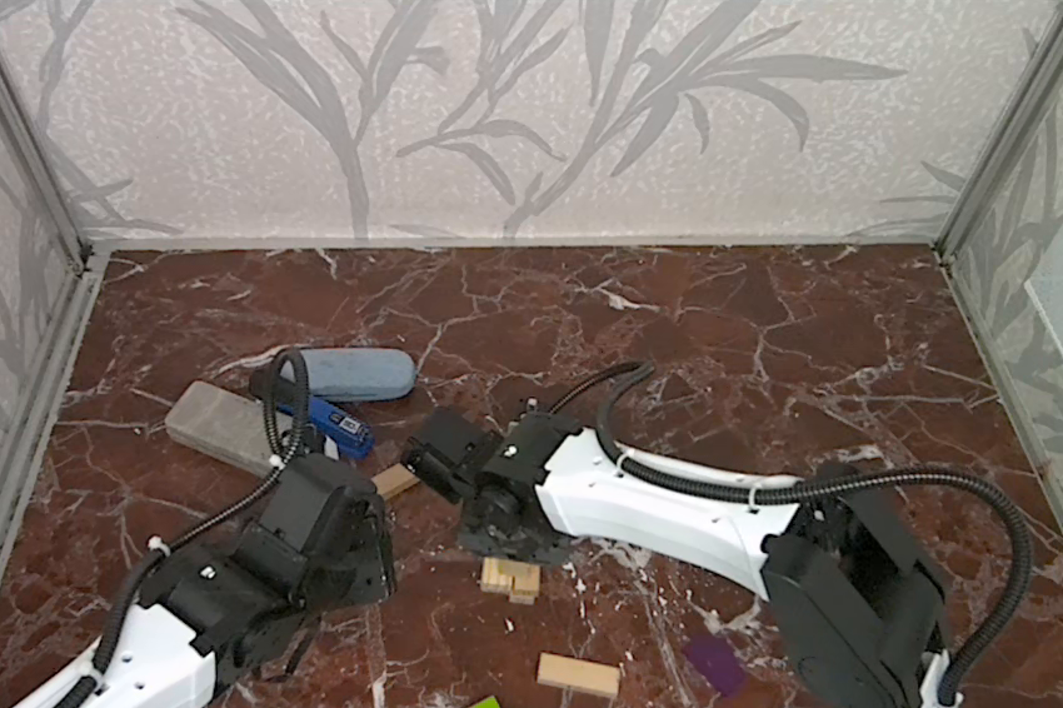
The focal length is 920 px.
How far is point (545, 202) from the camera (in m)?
1.239
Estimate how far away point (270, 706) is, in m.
0.858
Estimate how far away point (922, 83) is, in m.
1.106
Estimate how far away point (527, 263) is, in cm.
122.7
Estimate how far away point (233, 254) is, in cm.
124.0
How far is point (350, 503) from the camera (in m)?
0.632
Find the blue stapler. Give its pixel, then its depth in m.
(279, 392), 1.039 m
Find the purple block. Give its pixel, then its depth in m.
(725, 669), 0.879 m
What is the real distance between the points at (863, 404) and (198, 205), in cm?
87.9
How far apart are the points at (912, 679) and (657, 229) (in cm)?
82.3
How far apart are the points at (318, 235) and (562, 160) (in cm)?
35.4
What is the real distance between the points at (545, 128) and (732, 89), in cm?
22.9
